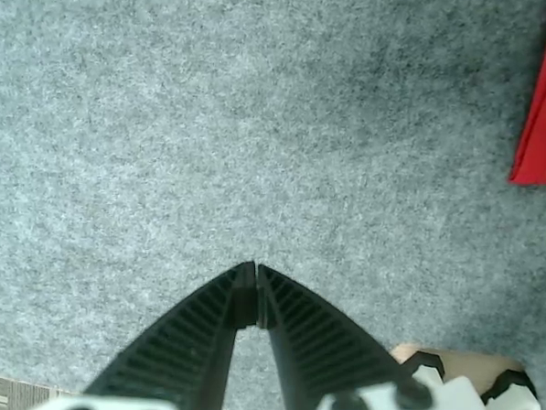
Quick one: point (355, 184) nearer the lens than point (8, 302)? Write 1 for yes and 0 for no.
1
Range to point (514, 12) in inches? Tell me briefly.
Roughly 7.3 inches from the viewpoint.
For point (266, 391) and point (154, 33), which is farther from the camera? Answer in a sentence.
It's point (266, 391).
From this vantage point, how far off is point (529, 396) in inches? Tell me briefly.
Close to 9.4 inches.
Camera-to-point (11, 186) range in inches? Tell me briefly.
Approximately 9.1 inches.
